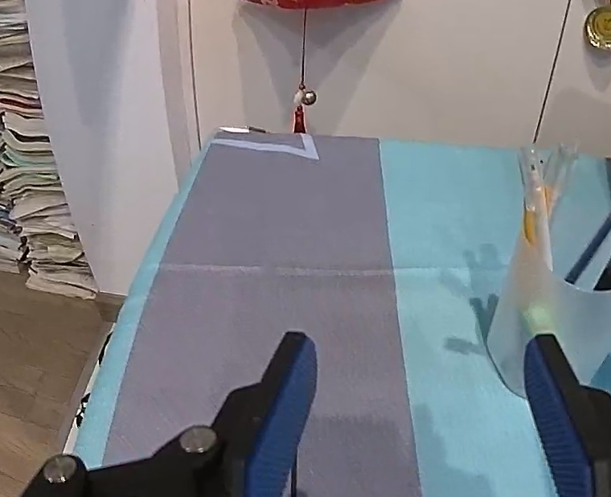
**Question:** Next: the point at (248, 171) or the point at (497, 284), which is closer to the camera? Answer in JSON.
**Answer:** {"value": "point at (497, 284)"}

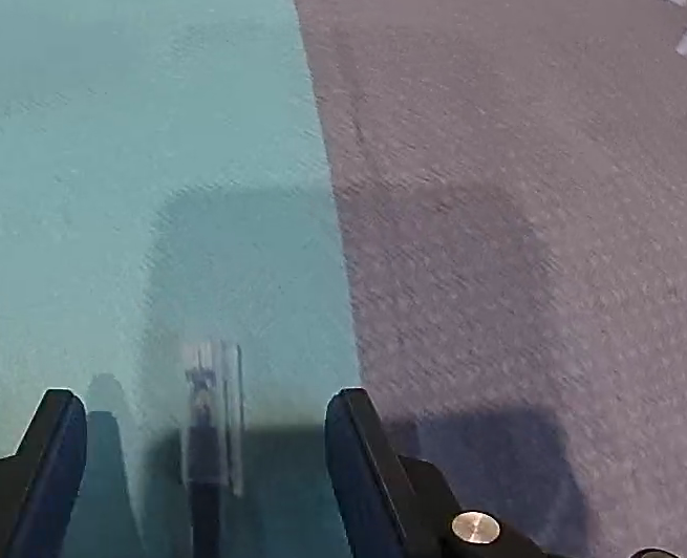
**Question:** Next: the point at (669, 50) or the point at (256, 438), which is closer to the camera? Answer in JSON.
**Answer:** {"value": "point at (256, 438)"}

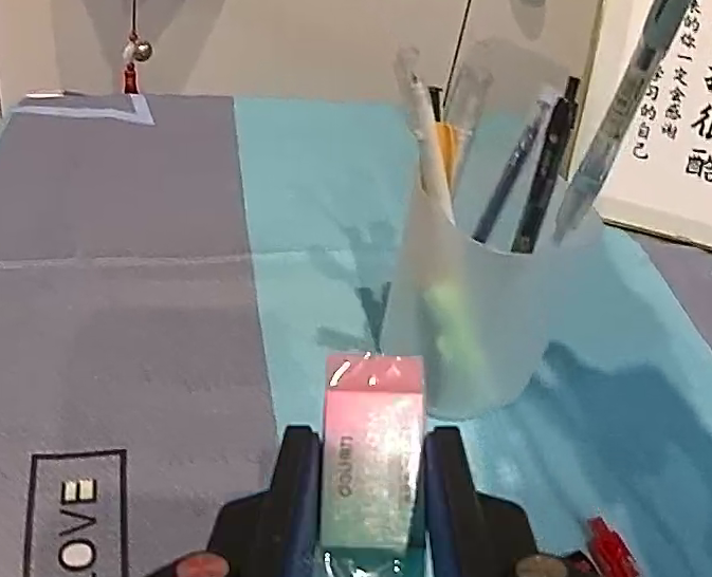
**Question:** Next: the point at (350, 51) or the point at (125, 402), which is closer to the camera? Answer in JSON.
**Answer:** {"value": "point at (125, 402)"}

